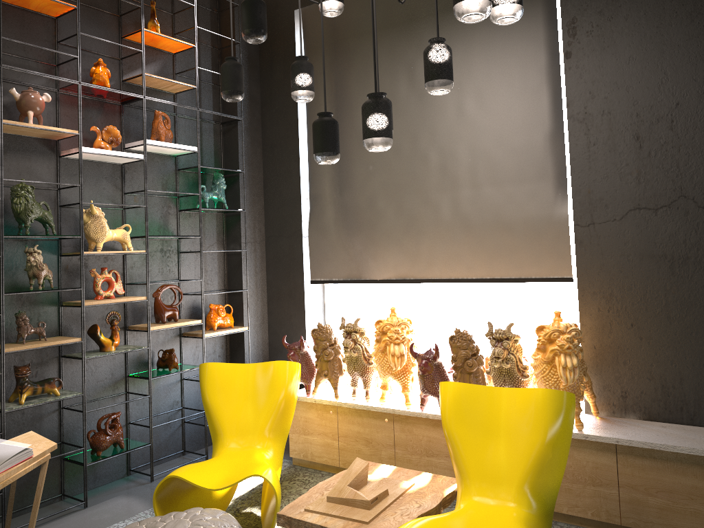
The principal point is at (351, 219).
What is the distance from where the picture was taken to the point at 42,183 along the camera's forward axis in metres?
3.76

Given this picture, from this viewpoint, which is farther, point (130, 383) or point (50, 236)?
point (130, 383)

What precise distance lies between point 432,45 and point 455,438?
71.6 inches

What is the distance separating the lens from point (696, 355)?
3.33 m

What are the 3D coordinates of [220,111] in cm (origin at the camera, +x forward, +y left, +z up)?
(538, 117, 96)

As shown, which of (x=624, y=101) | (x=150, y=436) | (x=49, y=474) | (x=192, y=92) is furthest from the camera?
(x=192, y=92)

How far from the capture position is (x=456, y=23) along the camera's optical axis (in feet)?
14.6

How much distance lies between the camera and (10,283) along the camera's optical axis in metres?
3.83

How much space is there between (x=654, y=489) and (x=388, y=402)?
65.0 inches

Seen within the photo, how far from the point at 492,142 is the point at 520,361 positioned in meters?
1.55

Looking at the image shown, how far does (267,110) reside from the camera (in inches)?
217

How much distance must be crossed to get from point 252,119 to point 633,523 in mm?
4120

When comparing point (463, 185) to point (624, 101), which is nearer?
point (624, 101)

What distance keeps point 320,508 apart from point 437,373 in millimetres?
1155

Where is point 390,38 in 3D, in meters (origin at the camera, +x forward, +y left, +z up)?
(4.77, -0.30, 1.43)

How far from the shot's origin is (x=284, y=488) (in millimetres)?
4028

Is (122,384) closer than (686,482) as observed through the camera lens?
No

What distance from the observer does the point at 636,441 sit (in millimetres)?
3101

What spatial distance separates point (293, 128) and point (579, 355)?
3.08 m

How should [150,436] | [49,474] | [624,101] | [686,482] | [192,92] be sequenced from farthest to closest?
[192,92], [150,436], [49,474], [624,101], [686,482]

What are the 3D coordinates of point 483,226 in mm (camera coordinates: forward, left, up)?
(4284, -927, -46)

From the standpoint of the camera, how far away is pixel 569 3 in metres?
3.77

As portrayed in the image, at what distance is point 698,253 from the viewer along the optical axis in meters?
3.34
